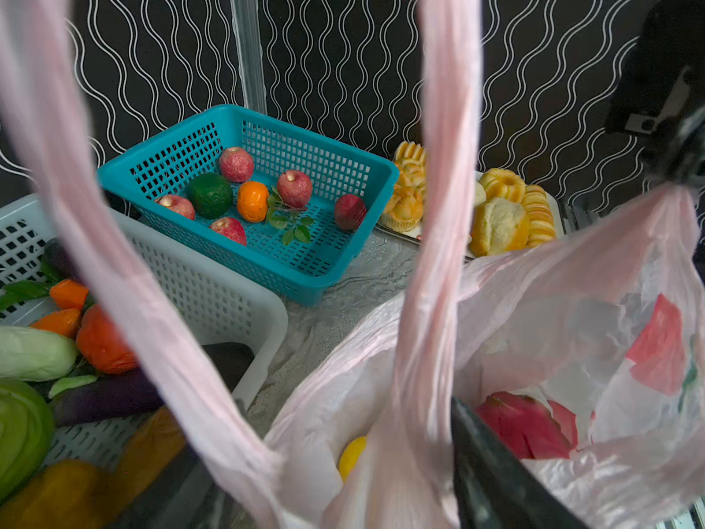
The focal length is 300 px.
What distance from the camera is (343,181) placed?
0.503m

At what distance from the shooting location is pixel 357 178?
0.490 metres

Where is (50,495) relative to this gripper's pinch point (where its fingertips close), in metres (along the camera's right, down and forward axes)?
(-0.217, 0.112, 0.122)

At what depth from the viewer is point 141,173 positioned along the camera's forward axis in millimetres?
413

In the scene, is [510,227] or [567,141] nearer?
[510,227]

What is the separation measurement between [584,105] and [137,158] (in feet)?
2.349

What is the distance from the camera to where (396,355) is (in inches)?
3.70

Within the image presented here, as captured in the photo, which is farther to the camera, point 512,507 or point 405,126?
point 405,126

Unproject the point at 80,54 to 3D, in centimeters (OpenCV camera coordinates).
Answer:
(-34.3, -24.7, 34.8)

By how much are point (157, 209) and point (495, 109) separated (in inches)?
22.87

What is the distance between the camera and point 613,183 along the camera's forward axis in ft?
1.889

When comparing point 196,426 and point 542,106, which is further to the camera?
point 542,106

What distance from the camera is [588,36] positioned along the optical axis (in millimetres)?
439

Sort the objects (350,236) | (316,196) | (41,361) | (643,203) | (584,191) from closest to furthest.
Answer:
(643,203) → (41,361) → (350,236) → (316,196) → (584,191)

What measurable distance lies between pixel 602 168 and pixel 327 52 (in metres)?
0.575

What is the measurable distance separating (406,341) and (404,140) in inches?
25.13

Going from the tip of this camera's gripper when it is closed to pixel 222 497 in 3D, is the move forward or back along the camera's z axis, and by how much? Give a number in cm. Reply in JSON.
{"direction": "back", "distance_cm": 2.1}

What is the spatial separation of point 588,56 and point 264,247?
0.579m

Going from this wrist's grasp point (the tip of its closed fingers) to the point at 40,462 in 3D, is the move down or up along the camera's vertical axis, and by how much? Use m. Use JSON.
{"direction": "down", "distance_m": 0.103}

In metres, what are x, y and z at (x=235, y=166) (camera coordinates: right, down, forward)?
(-0.206, -0.161, 0.505)

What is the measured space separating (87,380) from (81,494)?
10.3cm

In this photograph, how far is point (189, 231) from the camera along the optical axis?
33.0cm

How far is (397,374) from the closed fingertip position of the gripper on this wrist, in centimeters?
2.2

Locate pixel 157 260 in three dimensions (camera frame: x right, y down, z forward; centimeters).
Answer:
(-21.8, -0.5, 32.3)

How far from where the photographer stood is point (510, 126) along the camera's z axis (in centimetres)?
56.1

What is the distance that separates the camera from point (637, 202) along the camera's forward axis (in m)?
0.136

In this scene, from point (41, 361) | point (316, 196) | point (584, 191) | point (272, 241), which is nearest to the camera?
point (41, 361)
